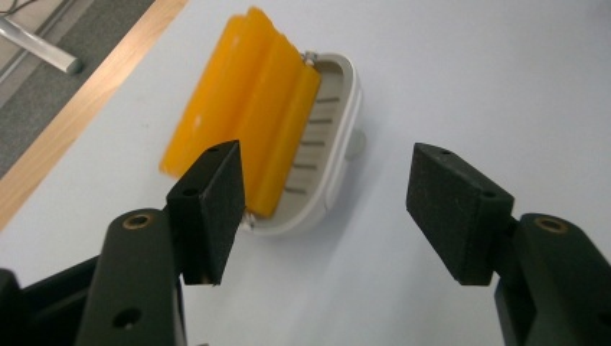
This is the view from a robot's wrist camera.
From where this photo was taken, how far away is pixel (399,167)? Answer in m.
0.231 m.
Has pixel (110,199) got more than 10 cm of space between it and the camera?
Yes.
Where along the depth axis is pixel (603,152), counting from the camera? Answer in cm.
21.6 cm.
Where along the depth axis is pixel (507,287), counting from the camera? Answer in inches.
2.9 in.
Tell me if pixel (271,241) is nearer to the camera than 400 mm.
Yes.
